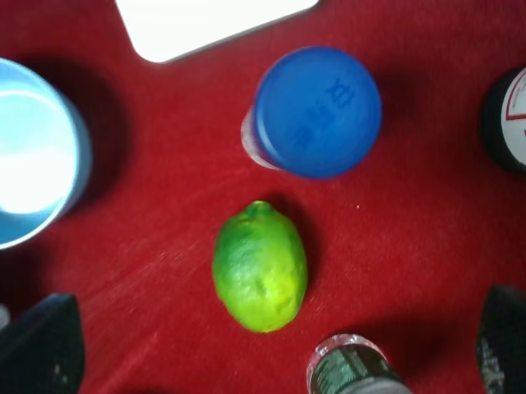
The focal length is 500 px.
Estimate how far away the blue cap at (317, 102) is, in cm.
18.5
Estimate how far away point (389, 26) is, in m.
0.354
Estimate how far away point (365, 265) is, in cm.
37.1
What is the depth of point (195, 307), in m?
0.363
